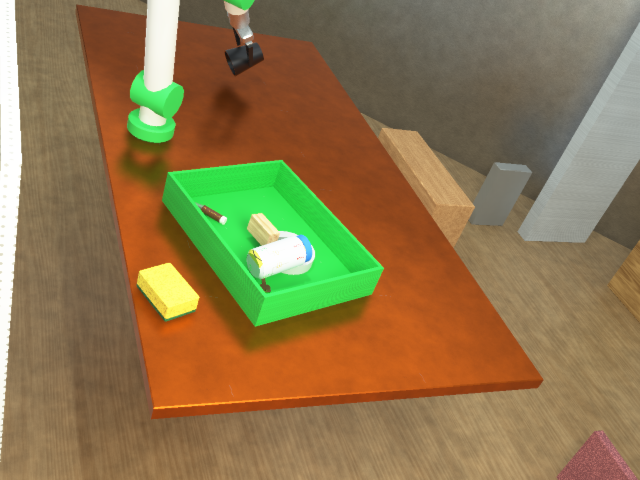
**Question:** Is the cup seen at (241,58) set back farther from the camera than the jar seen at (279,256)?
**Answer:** yes

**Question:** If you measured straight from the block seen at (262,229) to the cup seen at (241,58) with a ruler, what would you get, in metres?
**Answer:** 0.76

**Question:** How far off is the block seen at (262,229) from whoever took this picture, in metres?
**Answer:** 1.49

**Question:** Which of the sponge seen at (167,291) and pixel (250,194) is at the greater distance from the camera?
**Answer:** pixel (250,194)

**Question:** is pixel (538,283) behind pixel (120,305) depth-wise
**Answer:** yes

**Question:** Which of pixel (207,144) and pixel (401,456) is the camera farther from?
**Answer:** pixel (401,456)

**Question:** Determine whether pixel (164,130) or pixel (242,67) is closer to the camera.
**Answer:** pixel (164,130)

